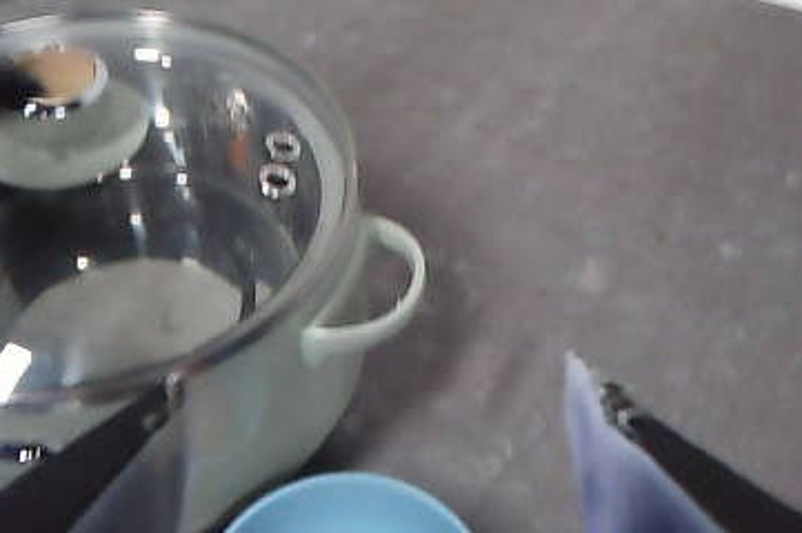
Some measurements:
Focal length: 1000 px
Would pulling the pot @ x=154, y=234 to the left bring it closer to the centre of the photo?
no

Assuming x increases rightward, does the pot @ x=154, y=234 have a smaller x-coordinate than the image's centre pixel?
yes

